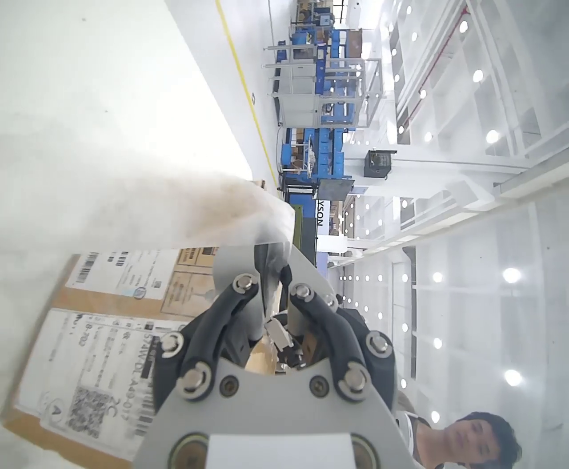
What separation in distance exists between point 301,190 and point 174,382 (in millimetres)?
5727

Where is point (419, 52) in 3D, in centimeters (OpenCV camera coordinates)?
(330.7, -427.1, 454.9)

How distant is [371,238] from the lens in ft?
22.378

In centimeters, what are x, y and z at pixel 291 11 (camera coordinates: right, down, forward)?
(32.1, -501.2, 440.6)

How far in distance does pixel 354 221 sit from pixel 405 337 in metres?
3.656

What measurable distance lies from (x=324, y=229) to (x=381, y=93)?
377.8 centimetres

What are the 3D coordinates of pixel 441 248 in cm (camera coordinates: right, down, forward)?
(379.2, 26.6, 475.3)

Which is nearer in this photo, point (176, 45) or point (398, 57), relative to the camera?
point (176, 45)

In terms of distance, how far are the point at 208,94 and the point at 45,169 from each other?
34.0cm

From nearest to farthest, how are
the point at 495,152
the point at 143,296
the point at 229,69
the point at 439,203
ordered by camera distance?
the point at 143,296
the point at 229,69
the point at 495,152
the point at 439,203

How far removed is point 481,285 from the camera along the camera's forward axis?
3.763 metres

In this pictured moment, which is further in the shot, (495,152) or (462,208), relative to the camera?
(462,208)

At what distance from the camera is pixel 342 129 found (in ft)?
16.120

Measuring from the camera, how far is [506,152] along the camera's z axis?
123.68 inches

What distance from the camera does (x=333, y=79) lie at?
3997mm

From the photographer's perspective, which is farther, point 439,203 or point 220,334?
point 439,203

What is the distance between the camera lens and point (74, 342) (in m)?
0.152

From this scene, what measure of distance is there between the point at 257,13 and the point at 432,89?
4245mm

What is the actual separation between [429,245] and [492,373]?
281.9cm

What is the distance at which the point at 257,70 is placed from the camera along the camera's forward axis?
282.6 cm

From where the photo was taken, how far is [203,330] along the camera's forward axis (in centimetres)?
7.3

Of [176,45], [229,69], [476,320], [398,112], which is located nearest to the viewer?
[176,45]

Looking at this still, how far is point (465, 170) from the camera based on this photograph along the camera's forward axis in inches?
155.12
